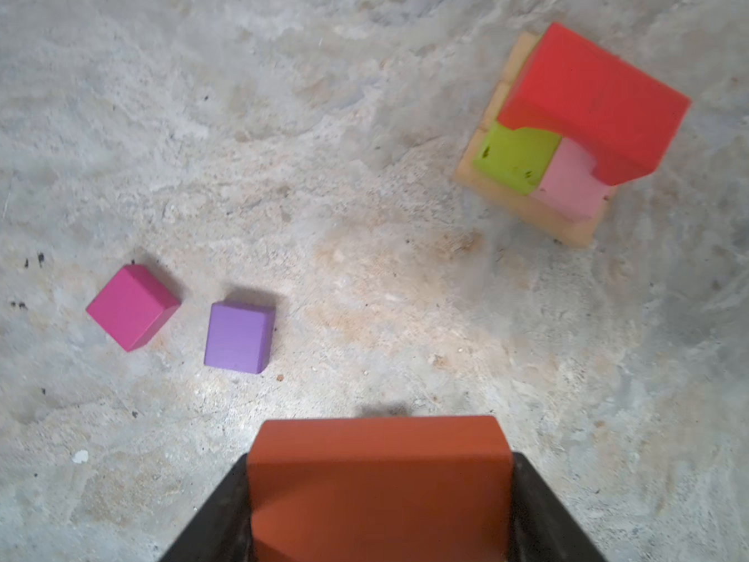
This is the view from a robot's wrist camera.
1. Which object lies further away from the lens, the orange block at (388,492) or the purple cube at (241,323)?
the purple cube
2. Does the purple cube at (241,323) measure less than 7 cm from side to side? Answer yes or no.
yes
3. What depth would a depth sensor at the camera report for the pink block at (133,306)? Report lengths in centimeters.
18.9 cm
